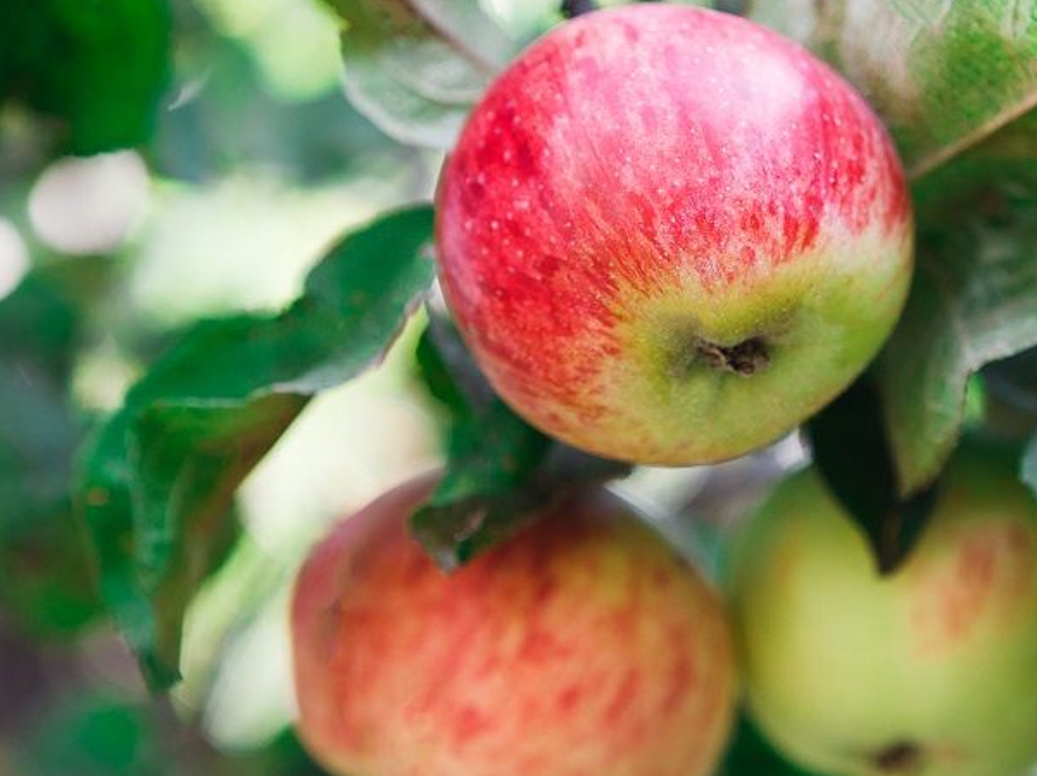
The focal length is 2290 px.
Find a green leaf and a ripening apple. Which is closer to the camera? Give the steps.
Green leaf: at (230, 425), depth ≈ 36.4 cm
Ripening apple: at (672, 235), depth ≈ 32.4 cm
Comparison: 32.4 < 36.4
Answer: ripening apple
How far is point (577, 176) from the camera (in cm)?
32.7
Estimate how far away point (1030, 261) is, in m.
0.369
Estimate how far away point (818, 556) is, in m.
0.426
